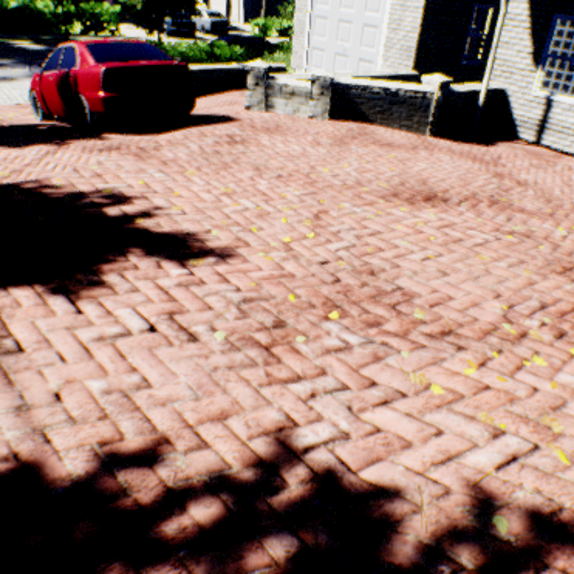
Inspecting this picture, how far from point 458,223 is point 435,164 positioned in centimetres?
234

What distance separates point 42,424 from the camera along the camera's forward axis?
313cm

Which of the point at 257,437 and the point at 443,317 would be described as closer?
the point at 257,437

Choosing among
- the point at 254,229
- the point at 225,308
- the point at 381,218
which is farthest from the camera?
the point at 381,218

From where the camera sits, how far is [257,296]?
435 cm

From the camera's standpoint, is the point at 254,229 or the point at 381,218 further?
the point at 381,218

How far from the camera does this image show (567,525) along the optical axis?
2814 millimetres

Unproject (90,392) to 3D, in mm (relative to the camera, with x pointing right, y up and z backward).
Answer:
(-1257, -658, -3354)

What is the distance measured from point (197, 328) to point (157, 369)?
0.50 m

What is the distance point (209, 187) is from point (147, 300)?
2.54 metres

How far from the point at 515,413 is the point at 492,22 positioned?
13.6 metres

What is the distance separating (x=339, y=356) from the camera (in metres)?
3.77

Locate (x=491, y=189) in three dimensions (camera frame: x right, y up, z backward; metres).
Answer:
(3.15, 1.51, -7.36)

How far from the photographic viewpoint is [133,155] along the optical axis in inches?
282

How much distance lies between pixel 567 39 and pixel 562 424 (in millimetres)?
9264

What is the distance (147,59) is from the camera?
8.62 metres

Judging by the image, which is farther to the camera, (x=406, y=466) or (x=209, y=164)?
(x=209, y=164)

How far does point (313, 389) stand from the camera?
11.4ft

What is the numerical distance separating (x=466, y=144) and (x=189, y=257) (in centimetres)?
710

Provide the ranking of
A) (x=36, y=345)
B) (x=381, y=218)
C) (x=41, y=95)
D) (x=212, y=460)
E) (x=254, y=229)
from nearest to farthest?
(x=212, y=460), (x=36, y=345), (x=254, y=229), (x=381, y=218), (x=41, y=95)

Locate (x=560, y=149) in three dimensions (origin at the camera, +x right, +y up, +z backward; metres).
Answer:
(5.76, 2.90, -9.87)

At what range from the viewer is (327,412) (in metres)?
3.32

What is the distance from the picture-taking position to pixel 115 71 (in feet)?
26.1
